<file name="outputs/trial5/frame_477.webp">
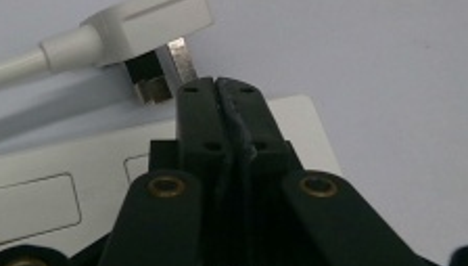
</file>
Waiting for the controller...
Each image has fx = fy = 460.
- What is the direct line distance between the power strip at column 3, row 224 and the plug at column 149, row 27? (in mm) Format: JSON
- {"answer_mm": 65}
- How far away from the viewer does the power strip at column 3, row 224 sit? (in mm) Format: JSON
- {"answer_mm": 107}
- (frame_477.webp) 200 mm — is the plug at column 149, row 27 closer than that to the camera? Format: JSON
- {"answer": true}
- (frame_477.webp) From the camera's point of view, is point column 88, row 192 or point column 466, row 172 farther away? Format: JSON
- {"answer": "point column 466, row 172"}
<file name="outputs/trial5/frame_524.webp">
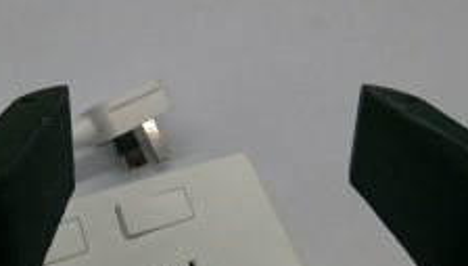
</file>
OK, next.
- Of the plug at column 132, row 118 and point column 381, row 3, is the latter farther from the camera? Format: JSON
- {"answer": true}
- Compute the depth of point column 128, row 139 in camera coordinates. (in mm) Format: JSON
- {"answer_mm": 197}
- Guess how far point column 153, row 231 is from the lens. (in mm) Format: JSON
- {"answer_mm": 176}
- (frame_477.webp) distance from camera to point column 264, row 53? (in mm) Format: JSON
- {"answer_mm": 176}
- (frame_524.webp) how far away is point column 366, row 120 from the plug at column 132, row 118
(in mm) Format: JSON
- {"answer_mm": 111}
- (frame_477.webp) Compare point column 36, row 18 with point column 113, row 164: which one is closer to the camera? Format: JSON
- {"answer": "point column 113, row 164"}
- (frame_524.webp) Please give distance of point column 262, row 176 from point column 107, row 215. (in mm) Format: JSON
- {"answer_mm": 84}
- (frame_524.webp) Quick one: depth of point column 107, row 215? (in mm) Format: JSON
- {"answer_mm": 174}
